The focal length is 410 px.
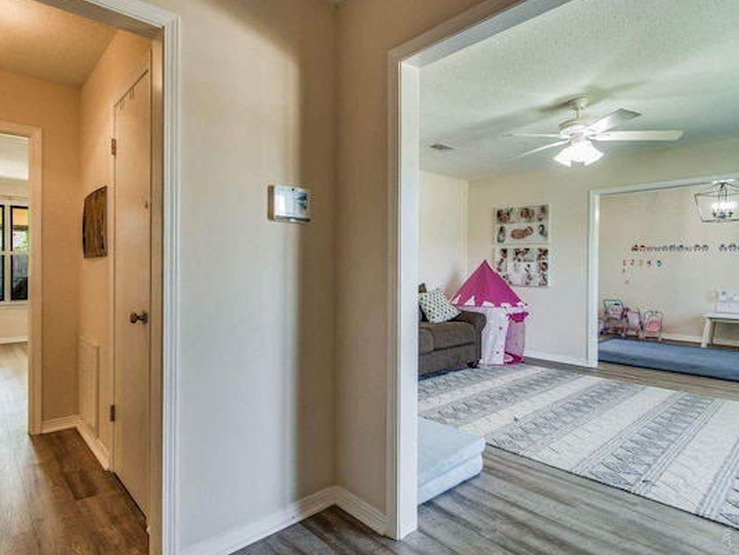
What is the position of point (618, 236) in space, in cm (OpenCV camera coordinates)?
(456, -75, 766)

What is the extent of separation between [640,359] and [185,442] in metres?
5.86

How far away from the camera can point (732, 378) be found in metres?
4.68

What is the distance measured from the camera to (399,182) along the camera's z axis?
5.87 feet

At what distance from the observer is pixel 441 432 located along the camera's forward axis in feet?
8.32

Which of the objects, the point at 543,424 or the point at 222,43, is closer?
the point at 222,43

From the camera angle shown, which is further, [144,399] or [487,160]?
[487,160]

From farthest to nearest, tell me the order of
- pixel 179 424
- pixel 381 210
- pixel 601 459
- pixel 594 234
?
1. pixel 594 234
2. pixel 601 459
3. pixel 381 210
4. pixel 179 424

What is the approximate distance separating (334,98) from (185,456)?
178 cm

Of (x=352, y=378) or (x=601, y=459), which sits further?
(x=601, y=459)

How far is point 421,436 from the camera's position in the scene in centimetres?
247

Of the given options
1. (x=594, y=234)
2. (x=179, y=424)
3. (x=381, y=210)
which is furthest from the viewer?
(x=594, y=234)

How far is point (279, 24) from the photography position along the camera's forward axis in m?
1.88

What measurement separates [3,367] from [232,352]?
15.5 ft

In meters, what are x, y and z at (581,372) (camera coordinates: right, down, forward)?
(2.47, 1.10, 4.87)

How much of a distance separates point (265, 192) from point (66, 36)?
5.53 ft

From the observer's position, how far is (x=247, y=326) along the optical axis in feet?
5.86

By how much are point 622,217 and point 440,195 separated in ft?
12.9

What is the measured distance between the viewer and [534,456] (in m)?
2.66

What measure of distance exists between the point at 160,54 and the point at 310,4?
839 mm

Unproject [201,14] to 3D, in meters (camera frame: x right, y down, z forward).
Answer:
(-0.67, -1.05, 1.62)

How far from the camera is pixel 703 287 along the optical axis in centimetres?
686

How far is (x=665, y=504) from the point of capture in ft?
7.00
